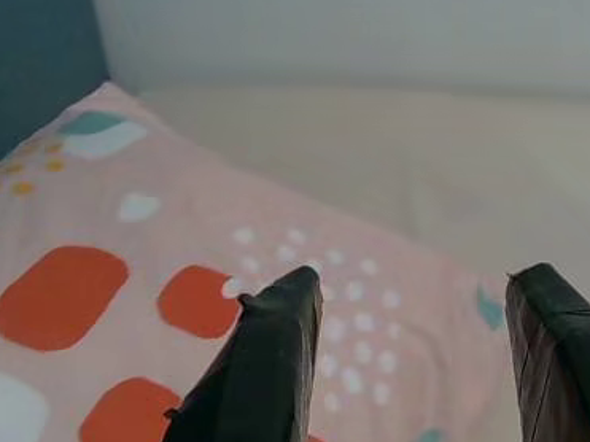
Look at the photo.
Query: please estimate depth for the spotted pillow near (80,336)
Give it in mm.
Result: 310
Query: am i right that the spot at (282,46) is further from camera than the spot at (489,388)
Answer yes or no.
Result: Yes
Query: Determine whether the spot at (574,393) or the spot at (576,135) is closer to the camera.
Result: spot at (574,393)
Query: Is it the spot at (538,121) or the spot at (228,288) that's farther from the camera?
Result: spot at (538,121)
